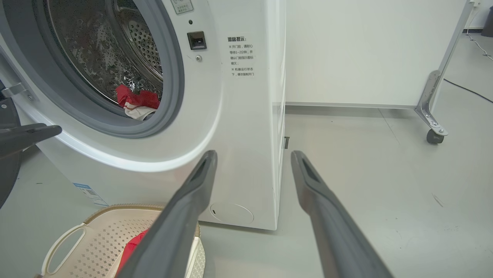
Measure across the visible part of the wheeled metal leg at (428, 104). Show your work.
Actual size: about 23.2 cm
Opposite edges: (426, 81), (433, 143)
Size in the image = sqrt((433 - 426)^2 + (143 - 81)^2) = 62 px
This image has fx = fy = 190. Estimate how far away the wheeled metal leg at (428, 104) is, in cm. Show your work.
Depth = focal length * actual size / size in the image = 190 * 23.2 / 62 = 71.1 cm
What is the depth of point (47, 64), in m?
0.332
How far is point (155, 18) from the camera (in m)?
0.222
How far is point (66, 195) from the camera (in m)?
0.671
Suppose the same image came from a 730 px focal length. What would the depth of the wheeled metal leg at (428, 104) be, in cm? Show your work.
Depth = focal length * actual size / size in the image = 730 * 23.2 / 62 = 273.2 cm
